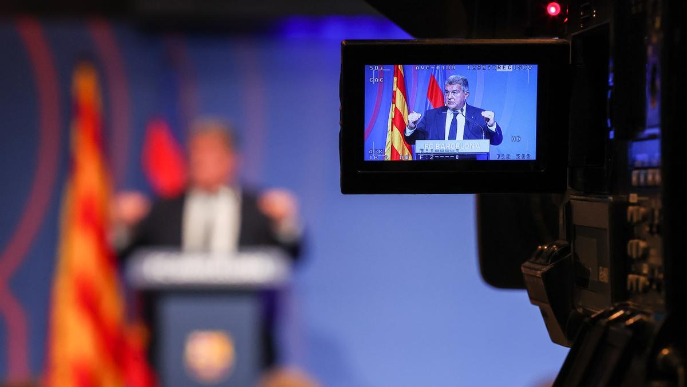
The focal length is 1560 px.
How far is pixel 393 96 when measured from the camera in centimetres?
270

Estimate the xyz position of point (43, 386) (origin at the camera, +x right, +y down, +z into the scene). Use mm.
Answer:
(-1569, 1010, 8148)

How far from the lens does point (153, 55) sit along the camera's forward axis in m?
8.48

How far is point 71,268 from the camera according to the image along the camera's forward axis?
8.06 m

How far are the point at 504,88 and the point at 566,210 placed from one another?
0.26m

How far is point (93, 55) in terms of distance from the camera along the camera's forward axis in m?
8.41

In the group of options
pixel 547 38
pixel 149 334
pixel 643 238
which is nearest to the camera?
pixel 643 238

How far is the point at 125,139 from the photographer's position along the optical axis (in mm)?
8352

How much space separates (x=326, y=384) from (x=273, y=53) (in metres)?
1.85

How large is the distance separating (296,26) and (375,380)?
78.3 inches

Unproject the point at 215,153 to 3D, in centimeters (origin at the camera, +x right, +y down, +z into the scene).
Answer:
(-68, -21, 831)

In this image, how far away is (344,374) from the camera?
8.59 meters

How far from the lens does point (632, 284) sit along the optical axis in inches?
94.3

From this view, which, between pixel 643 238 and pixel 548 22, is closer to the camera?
pixel 643 238

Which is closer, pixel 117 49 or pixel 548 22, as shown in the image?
pixel 548 22

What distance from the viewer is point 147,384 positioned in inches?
313

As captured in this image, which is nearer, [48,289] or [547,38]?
[547,38]

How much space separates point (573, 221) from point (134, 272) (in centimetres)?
558

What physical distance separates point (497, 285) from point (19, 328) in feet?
17.3

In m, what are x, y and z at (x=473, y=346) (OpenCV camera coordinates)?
(0.71, 0.83, 8.49)

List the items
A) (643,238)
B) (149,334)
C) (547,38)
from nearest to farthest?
(643,238) → (547,38) → (149,334)

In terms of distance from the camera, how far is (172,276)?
26.1 ft

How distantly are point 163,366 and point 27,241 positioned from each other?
1.09 m
